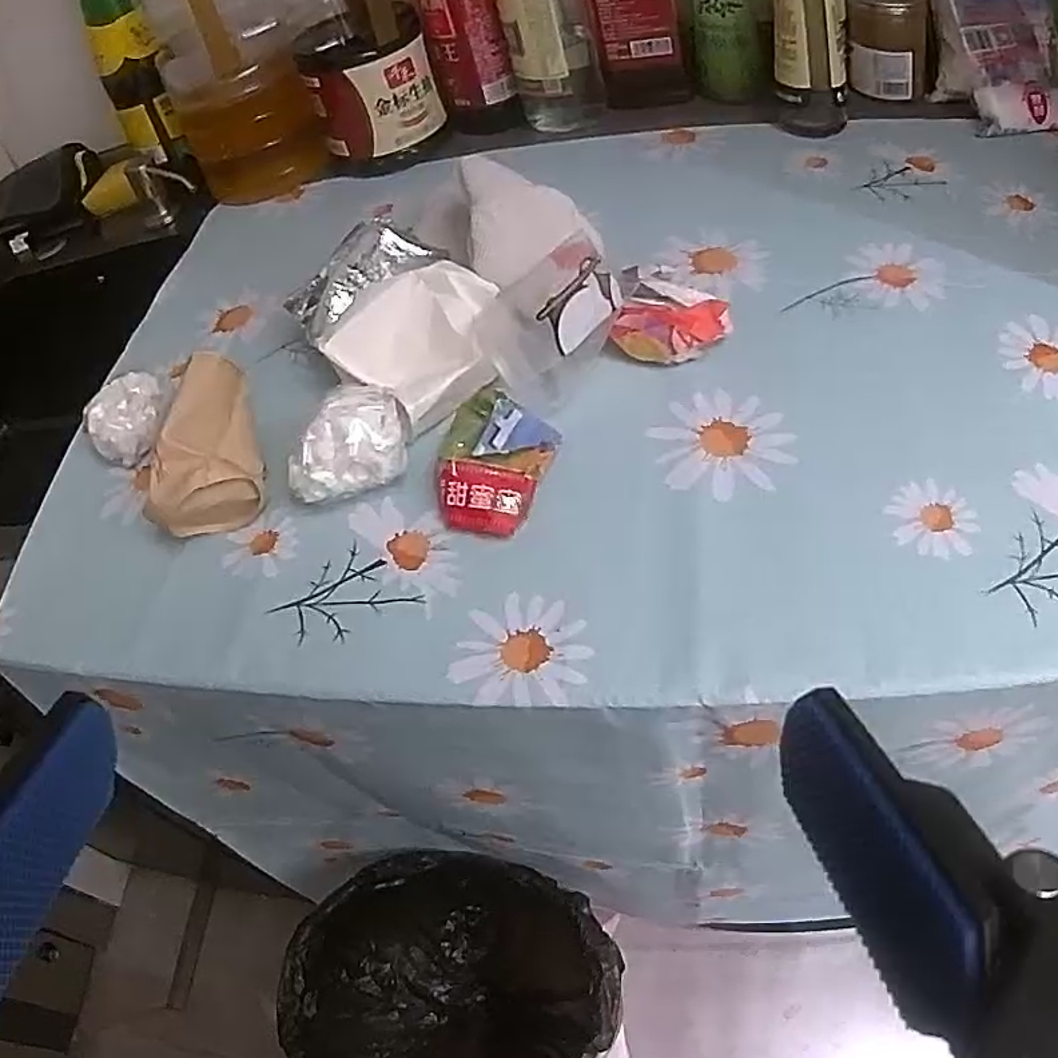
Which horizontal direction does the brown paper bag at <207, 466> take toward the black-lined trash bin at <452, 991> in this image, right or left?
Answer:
Right.
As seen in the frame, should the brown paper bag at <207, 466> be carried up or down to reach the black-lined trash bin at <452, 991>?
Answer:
Down.
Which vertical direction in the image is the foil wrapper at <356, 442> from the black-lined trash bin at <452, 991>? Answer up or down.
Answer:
Up.
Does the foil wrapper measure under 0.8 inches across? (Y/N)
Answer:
N.
